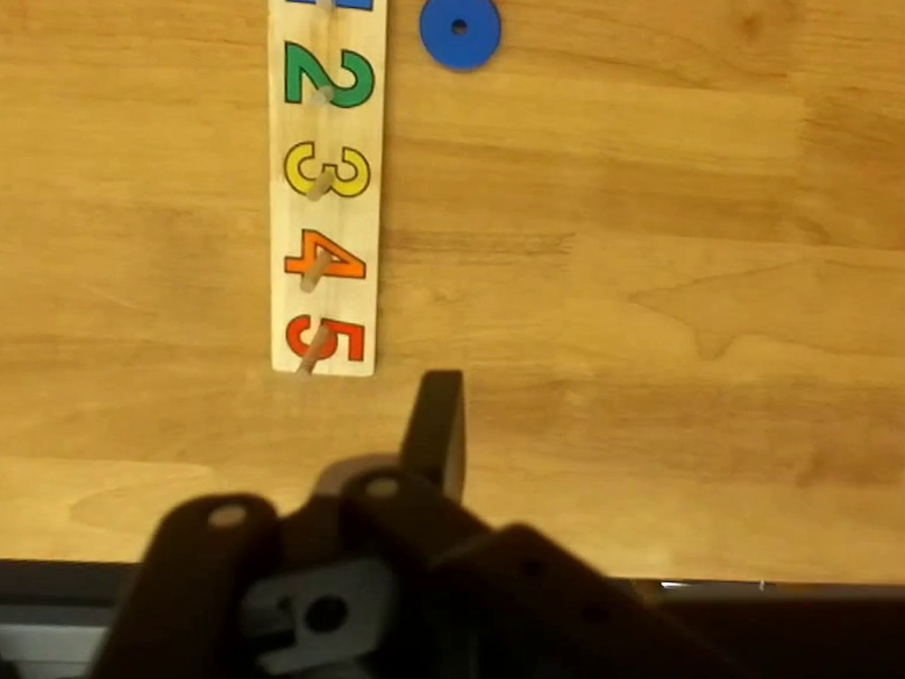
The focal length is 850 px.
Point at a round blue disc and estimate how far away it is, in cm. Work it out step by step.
Pixel: (461, 49)
Edges: (419, 27), (501, 27)
Apparent span = 501 - 419 = 82 px
True span ≈ 3.9 cm
Distance from the camera = focal length * true span / apparent span = 850 * 3.9 / 82 = 40.4 cm
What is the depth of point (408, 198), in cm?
44.1
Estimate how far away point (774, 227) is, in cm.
45.5
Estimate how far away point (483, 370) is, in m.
0.480
